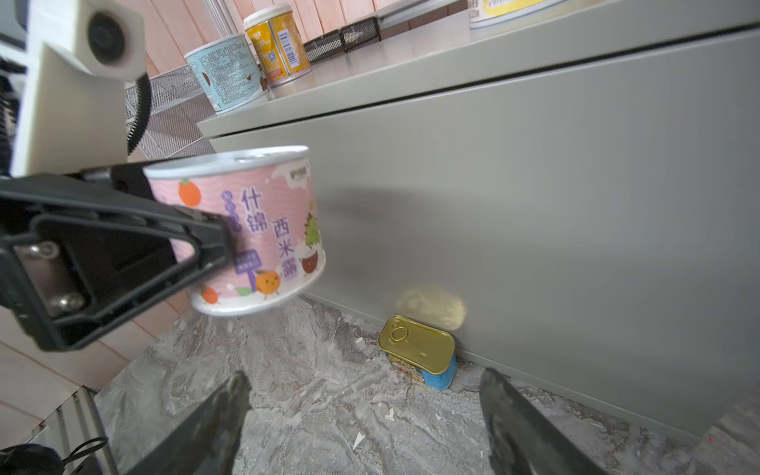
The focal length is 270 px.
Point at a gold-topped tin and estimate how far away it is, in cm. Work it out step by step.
Location: (410, 340)
Endpoints: (383, 328), (451, 358)
Size in pixels = √((451 - 383)² + (358 - 328)²) = 74 px
True size ≈ 9.8 cm
Distance from the camera = focal length × true size / size in pixels = 270 × 9.8 / 74 = 35.8 cm
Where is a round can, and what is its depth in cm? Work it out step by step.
Location: (223, 63)
Endpoints: (200, 85), (254, 60)
Size in pixels = √((254 - 200)² + (85 - 60)²) = 60 px
True size ≈ 6.8 cm
Distance from the camera = focal length × true size / size in pixels = 270 × 6.8 / 60 = 30.6 cm
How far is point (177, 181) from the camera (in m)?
0.10
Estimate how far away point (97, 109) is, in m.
0.13
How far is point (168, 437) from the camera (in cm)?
6.5
